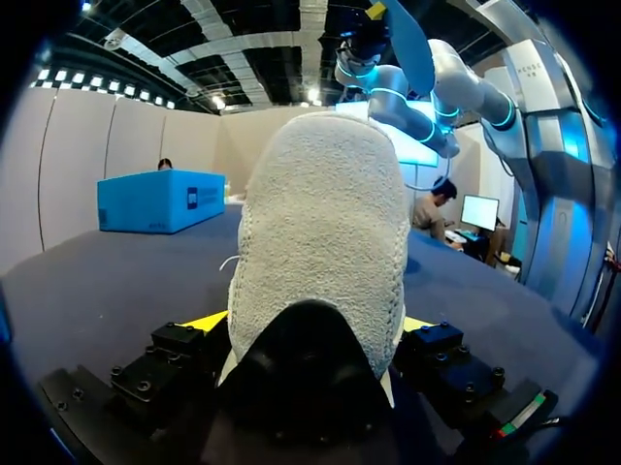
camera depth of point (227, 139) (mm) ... 2407
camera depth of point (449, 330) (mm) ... 64
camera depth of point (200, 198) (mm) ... 505
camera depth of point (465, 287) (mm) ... 208
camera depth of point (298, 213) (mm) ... 61
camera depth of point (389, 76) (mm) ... 350
